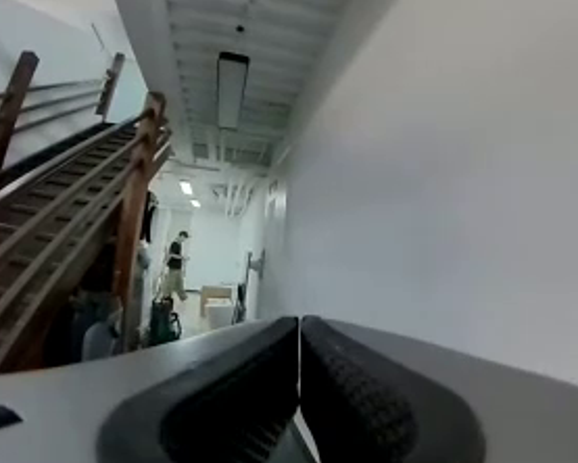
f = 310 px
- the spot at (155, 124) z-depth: 249cm
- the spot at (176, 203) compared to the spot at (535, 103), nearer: the spot at (535, 103)
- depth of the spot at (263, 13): 170cm
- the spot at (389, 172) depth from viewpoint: 103cm
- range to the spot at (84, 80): 361cm
